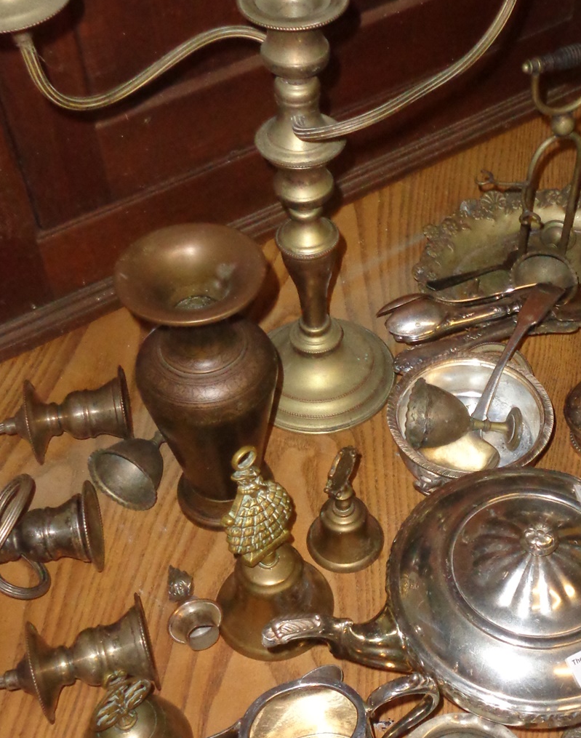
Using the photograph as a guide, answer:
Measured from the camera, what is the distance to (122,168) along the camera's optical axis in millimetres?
1016

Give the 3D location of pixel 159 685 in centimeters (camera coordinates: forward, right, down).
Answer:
(84, -10, 25)

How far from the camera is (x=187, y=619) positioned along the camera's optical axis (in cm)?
86

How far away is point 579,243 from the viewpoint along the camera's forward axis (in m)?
1.11

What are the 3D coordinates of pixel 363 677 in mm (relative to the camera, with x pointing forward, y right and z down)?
(840, 59, 245)

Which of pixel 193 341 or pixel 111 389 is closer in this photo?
pixel 193 341

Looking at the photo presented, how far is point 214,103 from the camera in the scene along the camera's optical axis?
40.3 inches

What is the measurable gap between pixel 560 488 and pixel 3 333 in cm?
57

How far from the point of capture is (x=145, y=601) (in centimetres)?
90

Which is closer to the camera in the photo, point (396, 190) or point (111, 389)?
point (111, 389)

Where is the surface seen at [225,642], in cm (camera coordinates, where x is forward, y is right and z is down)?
(87, -5, 22)

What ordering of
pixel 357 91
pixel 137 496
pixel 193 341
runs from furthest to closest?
pixel 357 91, pixel 137 496, pixel 193 341

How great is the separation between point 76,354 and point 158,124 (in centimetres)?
25

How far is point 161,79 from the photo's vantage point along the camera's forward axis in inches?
38.6

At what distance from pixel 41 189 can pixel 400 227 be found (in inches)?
16.0

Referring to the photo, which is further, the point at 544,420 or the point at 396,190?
the point at 396,190

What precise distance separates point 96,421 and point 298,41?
41 centimetres

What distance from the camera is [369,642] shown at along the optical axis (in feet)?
2.53

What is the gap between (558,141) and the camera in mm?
1129

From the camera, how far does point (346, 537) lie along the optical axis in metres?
0.88

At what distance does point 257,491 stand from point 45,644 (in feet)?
0.71

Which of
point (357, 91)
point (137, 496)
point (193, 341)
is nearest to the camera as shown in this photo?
point (193, 341)

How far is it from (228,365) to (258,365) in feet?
0.08
